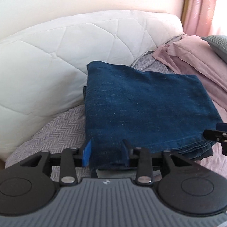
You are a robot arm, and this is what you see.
Distance, the grey herringbone bedspread at 54,129 to the white quilted headboard at 31,69? (Unit: centimetres)
Answer:
15.8 cm
How much distance lies between the surface at 121,108 and the surface at 159,101, point to point? (Unit: centimetres)
Answer:
8.1 cm
Depth of the grey herringbone bedspread at 54,129 from the viewer? (Unit: centimetres)
Answer:
30.5 cm
